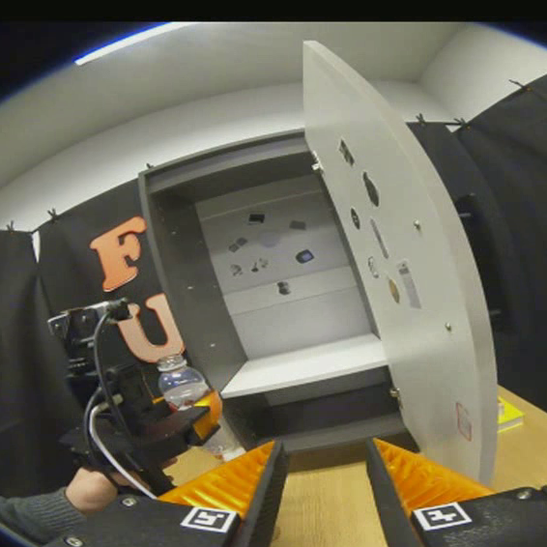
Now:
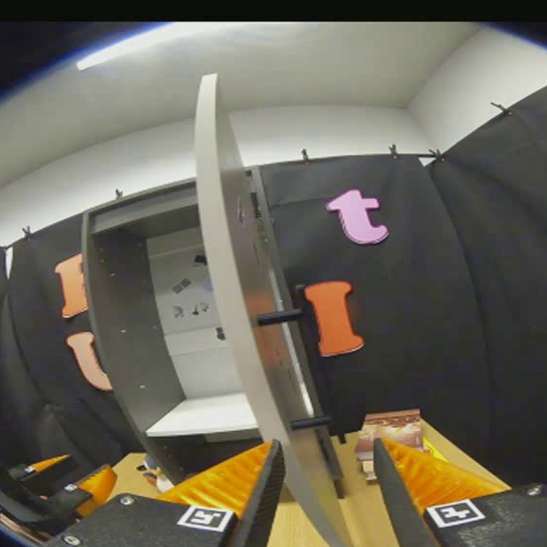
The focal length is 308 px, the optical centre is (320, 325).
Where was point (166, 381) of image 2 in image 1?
[229, 341]
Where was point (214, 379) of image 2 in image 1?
[276, 336]
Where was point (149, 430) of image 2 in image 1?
[223, 391]
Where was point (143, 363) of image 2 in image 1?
[209, 324]
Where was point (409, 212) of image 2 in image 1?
[445, 174]
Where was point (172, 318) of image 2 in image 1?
[230, 277]
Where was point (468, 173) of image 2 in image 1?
[495, 139]
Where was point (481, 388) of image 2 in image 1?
[525, 341]
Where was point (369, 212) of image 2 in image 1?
hidden
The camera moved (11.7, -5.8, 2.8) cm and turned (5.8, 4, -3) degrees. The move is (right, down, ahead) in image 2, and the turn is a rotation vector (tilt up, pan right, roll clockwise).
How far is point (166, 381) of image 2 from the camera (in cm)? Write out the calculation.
Same point in image 1: (229, 341)
Lens distortion: too large to triangulate
Depth: about 80.4 cm
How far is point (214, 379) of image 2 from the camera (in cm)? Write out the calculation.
Same point in image 1: (276, 336)
Lens distortion: too large to triangulate
Depth: about 92.7 cm
